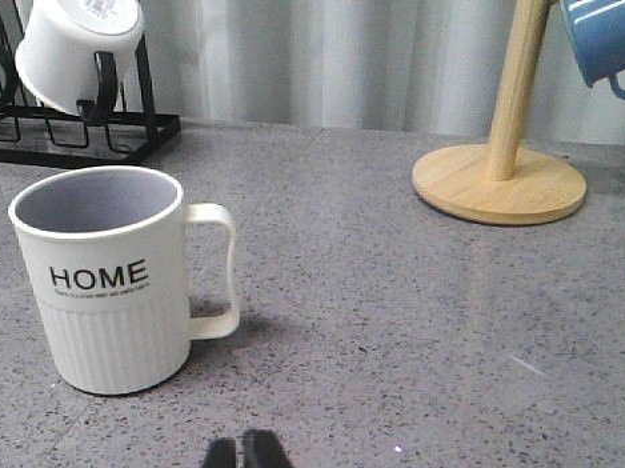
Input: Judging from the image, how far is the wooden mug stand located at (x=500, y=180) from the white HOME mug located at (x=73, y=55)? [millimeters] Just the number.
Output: 349
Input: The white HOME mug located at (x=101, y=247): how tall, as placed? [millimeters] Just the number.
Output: 96
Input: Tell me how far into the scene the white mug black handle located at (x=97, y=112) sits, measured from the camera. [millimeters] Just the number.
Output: 540
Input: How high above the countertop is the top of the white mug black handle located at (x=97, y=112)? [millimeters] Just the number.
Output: 108
